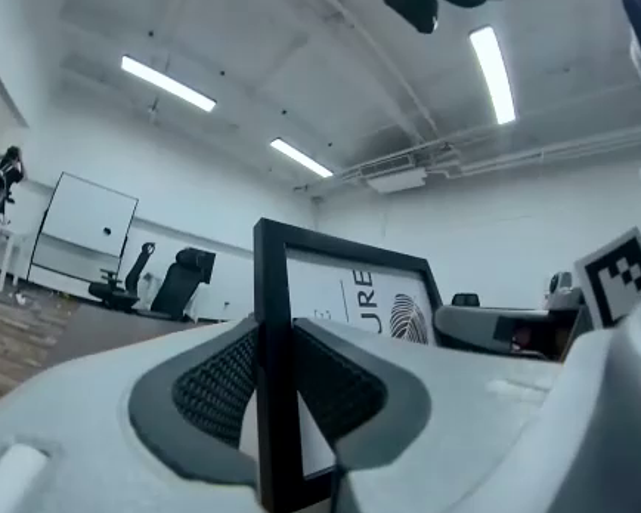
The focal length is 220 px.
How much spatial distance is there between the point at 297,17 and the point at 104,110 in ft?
10.425

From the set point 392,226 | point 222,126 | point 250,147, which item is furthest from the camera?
point 392,226

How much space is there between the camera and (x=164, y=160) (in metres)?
2.793

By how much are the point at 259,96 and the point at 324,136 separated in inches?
50.50

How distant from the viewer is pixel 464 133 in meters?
2.455

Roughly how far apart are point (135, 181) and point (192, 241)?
4.484 feet

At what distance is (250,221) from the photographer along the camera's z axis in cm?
410.2

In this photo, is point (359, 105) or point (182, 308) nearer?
point (182, 308)

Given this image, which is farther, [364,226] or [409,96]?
[364,226]

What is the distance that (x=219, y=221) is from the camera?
11.899ft

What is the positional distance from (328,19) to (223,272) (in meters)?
4.030

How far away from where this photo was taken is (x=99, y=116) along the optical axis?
1.885 m

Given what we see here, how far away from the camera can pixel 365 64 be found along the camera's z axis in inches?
78.02

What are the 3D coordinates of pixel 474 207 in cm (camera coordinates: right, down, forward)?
(240.2, -64.7, 316.1)

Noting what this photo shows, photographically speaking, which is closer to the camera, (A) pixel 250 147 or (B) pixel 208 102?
(B) pixel 208 102

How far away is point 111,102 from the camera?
1963 millimetres

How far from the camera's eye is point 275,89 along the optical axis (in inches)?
95.86

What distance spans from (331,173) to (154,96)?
309.5 cm

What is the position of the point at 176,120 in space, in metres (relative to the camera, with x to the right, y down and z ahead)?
(-2.277, -2.134, 2.654)

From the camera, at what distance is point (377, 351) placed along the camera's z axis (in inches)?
3.00

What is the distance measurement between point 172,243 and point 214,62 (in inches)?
109.57

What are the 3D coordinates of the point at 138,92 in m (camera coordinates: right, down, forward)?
(-2.651, -2.352, 2.019)

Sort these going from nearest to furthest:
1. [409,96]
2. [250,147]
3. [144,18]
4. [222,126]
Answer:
1. [144,18]
2. [409,96]
3. [222,126]
4. [250,147]
